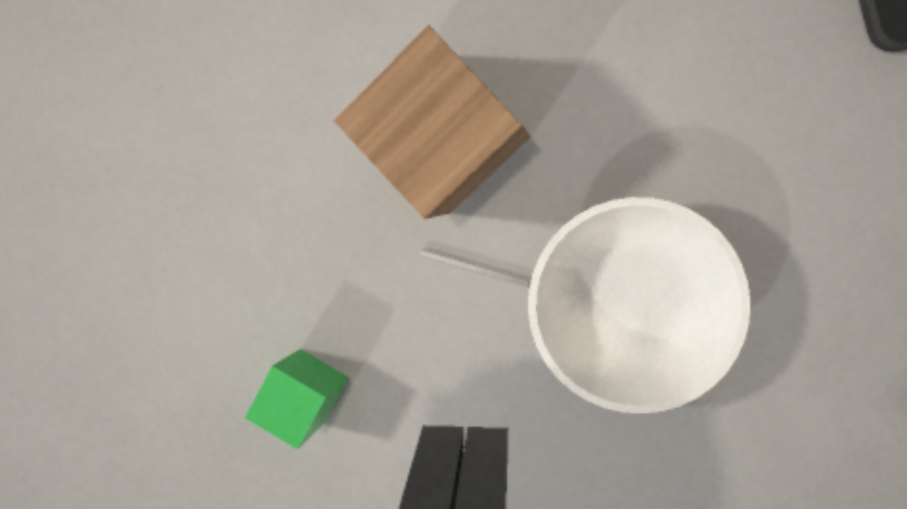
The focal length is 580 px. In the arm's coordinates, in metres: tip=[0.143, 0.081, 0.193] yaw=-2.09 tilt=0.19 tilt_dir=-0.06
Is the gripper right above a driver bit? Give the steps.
Driver bit: pixel (475, 268)
Where the gripper would land: (513, 325)
Gap right in the picture ≈ -0.016 m
Gap up in the picture ≈ 0.024 m
Picture right, in the arm's axes = (cos(yaw), sin(yaw)) = (cos(-2.09), sin(-2.09)) = (-0.496, -0.868)
Picture up, in the arm's axes = (-sin(yaw), cos(yaw)) = (0.868, -0.496)
Move = gap right × picture right + gap up × picture up = -0.016 × (-0.496, -0.868) + 0.024 × (0.868, -0.496) = (0.029, 0.002) m
New position = tip + move = (0.143, 0.081) + (0.029, 0.002) = (0.172, 0.083) m
Distance to move = √(0.029² + 0.002²) = 0.029 m
Lined up (within 0.02 m)? 0.029 ≥ 0.02, so no
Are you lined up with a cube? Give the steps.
Cube: pixel (431, 127)
Where the gripper would land: (513, 325)
Gap right in the picture ≈ -0.025 m
Gap up in the picture ≈ 0.078 m
Picture right, in the arm's axes = (cos(yaw), sin(yaw)) = (cos(-2.09), sin(-2.09)) = (-0.496, -0.868)
Picture up, in the arm's axes = (-sin(yaw), cos(yaw)) = (0.868, -0.496)
Move = gap right × picture right + gap up × picture up = -0.025 × (-0.496, -0.868) + 0.078 × (0.868, -0.496) = (0.080, -0.017) m
New position = tip + move = (0.143, 0.081) + (0.080, -0.017) = (0.223, 0.064) m
Distance to move = √(0.080² + (-0.017)²) = 0.082 m
Lined up (within 0.02 m)? 0.082 ≥ 0.02, so no
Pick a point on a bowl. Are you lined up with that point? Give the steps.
Bowl: pixel (640, 305)
Where the gripper would land: (513, 325)
Gap right in the picture ≈ 0.052 m
Gap up in the picture ≈ 0.012 m
Picture right, in the arm's axes = (cos(yaw), sin(yaw)) = (cos(-2.09), sin(-2.09)) = (-0.496, -0.868)
Picture up, in the arm's axes = (-sin(yaw), cos(yaw)) = (0.868, -0.496)
Move = gap right × picture right + gap up × picture up = 0.052 × (-0.496, -0.868) + 0.012 × (0.868, -0.496) = (-0.015, -0.051) m
New position = tip + move = (0.143, 0.081) + (-0.015, -0.051) = (0.128, 0.030) m
Distance to move = √((-0.015)² + (-0.051)²) = 0.053 m
Lined up (within 0.02 m)? 0.053 ≥ 0.02, so no
